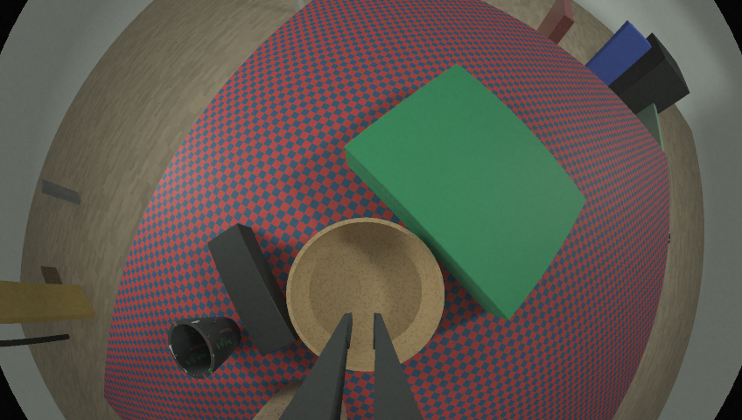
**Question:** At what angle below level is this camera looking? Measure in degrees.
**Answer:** 79 deg.

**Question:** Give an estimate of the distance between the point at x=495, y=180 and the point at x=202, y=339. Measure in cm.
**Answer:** 33.7 cm.

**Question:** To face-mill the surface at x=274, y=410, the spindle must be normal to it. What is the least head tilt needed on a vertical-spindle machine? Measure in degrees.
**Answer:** 89 deg.

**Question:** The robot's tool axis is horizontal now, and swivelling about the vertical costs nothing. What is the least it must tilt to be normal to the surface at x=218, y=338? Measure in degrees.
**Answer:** 5 deg.

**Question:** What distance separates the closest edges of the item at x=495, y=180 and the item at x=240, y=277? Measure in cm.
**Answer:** 12.3 cm.

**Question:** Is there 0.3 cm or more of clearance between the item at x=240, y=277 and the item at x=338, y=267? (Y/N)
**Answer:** Y.

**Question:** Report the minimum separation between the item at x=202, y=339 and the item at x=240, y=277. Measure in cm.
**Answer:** 2.2 cm.

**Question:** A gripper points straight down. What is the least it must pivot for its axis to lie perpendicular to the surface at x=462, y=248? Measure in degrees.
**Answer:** 0 deg.

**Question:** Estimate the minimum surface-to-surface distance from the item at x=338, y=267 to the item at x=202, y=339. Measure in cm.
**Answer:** 7.1 cm.

